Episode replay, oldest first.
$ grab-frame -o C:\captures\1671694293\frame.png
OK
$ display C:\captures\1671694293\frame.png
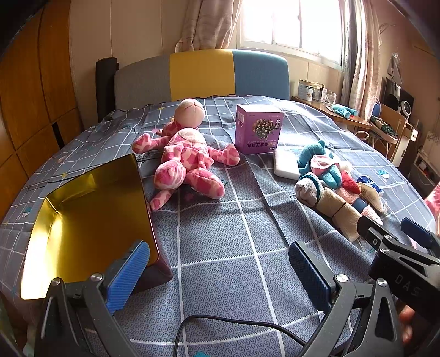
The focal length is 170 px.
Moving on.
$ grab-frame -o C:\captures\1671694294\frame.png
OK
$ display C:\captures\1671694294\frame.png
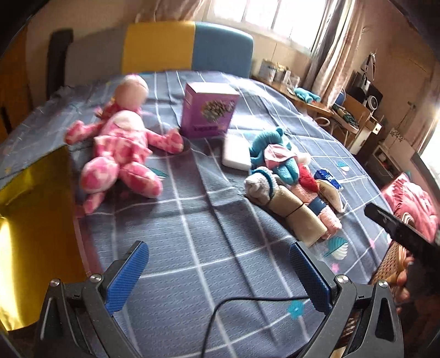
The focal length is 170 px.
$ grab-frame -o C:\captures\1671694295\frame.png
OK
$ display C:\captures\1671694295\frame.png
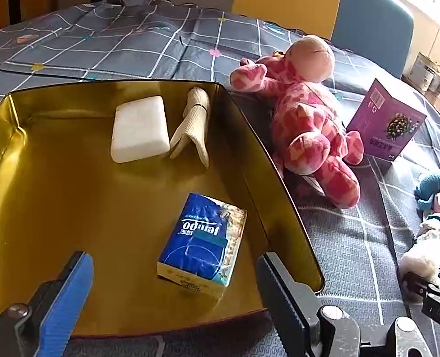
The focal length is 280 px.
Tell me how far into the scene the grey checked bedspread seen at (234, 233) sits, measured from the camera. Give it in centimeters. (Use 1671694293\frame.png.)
23.9 cm, roughly.
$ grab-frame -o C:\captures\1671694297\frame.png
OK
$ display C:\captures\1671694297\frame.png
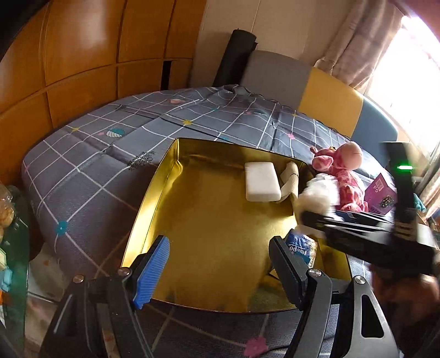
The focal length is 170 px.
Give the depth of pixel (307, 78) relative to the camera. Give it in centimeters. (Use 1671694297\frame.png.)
Its depth is about 70.8 cm.
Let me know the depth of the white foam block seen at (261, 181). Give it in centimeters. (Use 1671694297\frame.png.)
About 28.1 cm.
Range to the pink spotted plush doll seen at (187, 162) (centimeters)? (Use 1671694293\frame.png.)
Its depth is about 28.1 cm.
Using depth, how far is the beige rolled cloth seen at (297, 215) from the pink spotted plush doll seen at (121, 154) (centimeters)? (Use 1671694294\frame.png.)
It's about 28.0 cm.
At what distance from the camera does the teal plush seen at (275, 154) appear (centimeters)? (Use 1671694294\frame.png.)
31.5 cm, roughly.
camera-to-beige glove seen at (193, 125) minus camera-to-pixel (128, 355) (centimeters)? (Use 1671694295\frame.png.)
Something like 12.3 cm.
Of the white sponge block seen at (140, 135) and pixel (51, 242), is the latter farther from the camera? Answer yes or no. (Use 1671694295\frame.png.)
no
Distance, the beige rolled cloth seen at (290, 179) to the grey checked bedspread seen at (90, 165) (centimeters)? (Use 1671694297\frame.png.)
Just about 39.7 cm.
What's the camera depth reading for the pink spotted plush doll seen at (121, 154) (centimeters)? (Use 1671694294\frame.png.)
Close to 20.6 cm.
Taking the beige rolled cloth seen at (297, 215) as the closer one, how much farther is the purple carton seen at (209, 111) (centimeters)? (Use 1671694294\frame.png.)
Just about 7.0 cm.
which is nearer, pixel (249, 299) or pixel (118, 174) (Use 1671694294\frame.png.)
Pixel (249, 299) is nearer the lens.
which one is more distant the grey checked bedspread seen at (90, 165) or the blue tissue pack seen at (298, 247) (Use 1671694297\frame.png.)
The grey checked bedspread is the farther one.
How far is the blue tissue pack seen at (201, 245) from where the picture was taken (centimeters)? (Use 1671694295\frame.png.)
Roughly 19.8 cm.
